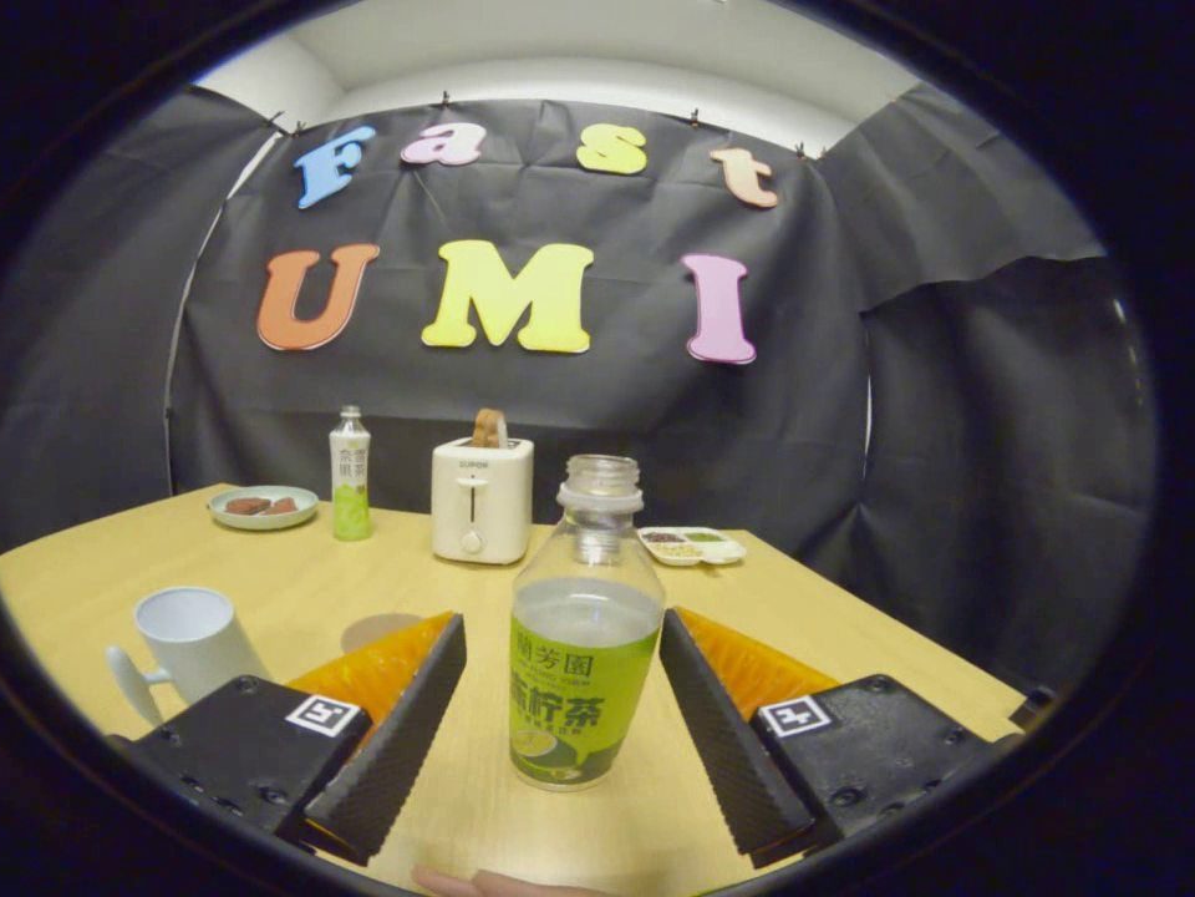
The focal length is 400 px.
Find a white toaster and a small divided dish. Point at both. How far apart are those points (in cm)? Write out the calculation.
White toaster: pixel (483, 484), depth: about 45.1 cm
Small divided dish: pixel (682, 546), depth: about 55.6 cm
Difference across the image: about 28.6 cm
Depth difference = 55.6 - 45.1 = 10.5 cm
Straight-line distance = sqrt(difference across the image^2 + depth difference^2) = sqrt(28.6^2 + 10.5^2) = 30.5 cm
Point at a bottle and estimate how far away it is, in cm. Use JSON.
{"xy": [588, 589], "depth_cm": 13.2}
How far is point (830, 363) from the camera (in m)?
0.761
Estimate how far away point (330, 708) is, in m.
0.061
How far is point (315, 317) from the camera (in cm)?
69.4
